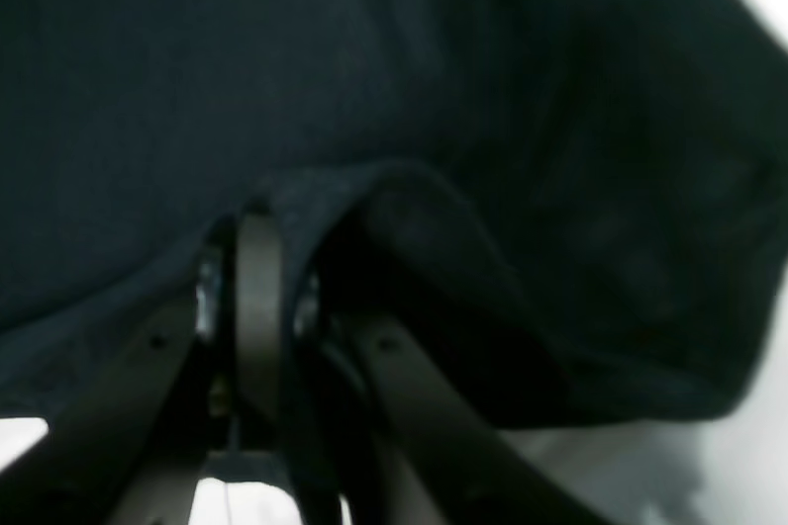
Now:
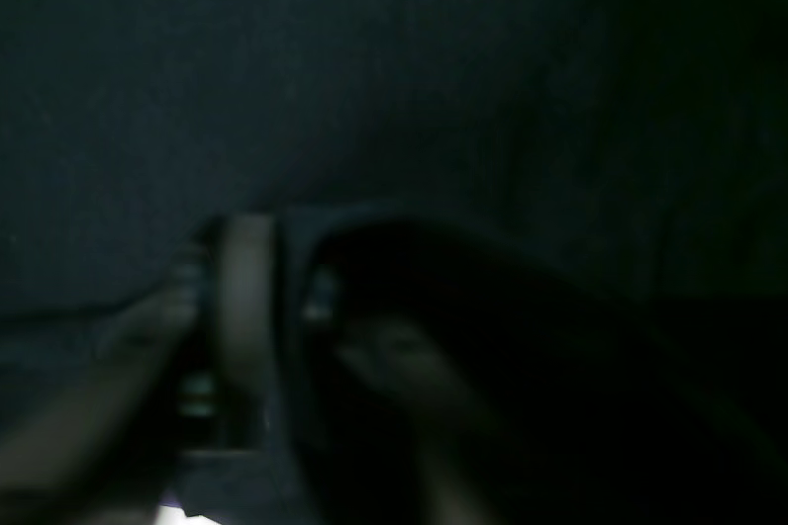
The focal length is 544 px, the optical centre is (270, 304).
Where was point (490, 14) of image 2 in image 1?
out of view
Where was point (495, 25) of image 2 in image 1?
out of view
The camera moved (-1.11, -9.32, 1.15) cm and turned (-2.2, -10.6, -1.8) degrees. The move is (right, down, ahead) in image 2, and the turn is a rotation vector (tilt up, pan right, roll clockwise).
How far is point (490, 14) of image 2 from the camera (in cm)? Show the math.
Match in image 1: out of view, so can't triangulate
Depth ~ 14.0 cm
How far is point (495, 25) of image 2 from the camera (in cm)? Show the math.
Match in image 1: out of view, so can't triangulate
Depth ~ 14.0 cm
